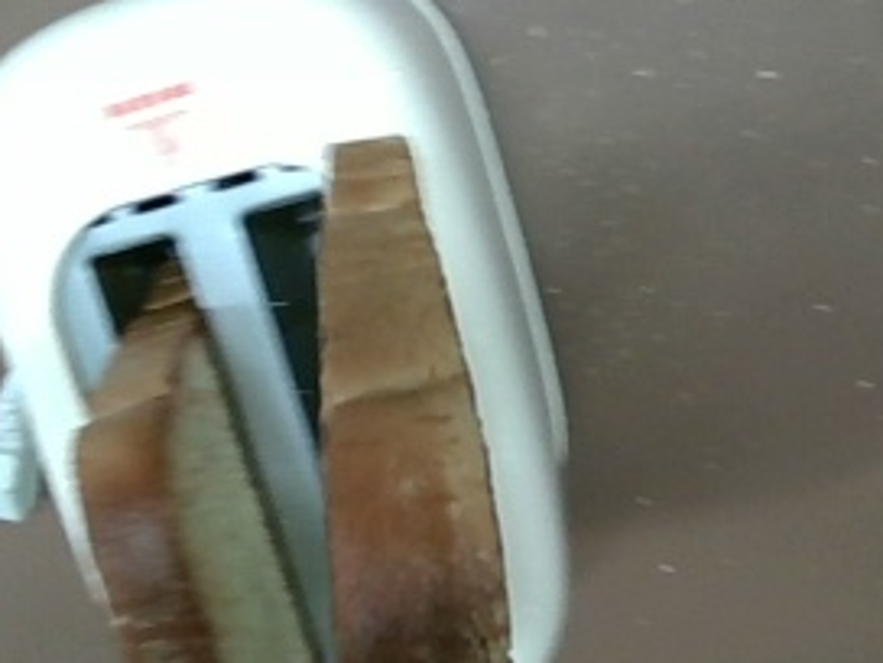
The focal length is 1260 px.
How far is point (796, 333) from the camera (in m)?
0.489
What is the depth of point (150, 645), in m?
0.258
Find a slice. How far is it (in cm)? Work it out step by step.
Location: (420, 615)
Edge pixels: (327, 466), (486, 455)
Apparent size = √((486 - 327)² + (466 - 455)²) = 159 px
Real size ≈ 1.7 cm
Distance = focal length · real size / apparent size = 1260 · 1.7 / 159 = 13.5 cm
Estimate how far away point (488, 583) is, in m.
0.130
